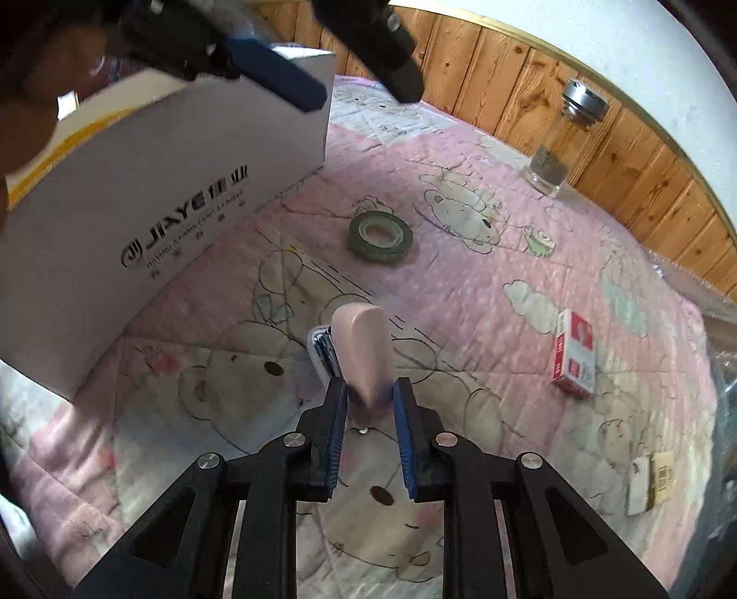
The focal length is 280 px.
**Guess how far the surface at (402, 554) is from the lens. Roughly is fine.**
Maybe 10 cm.

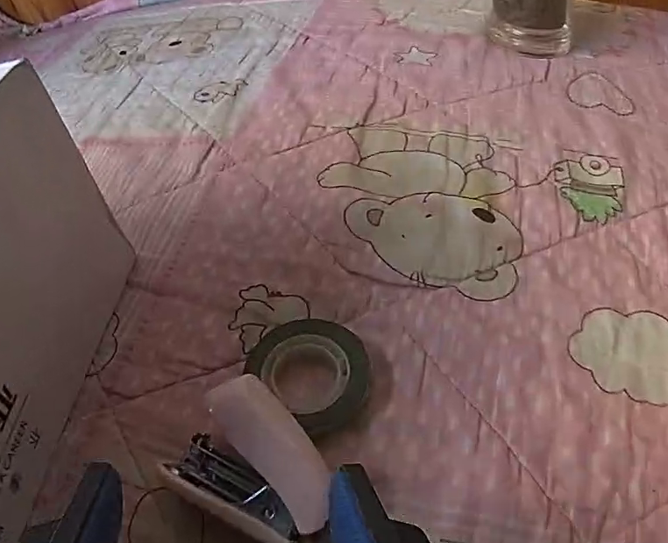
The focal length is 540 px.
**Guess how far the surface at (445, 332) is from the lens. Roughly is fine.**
Maybe 21 cm.

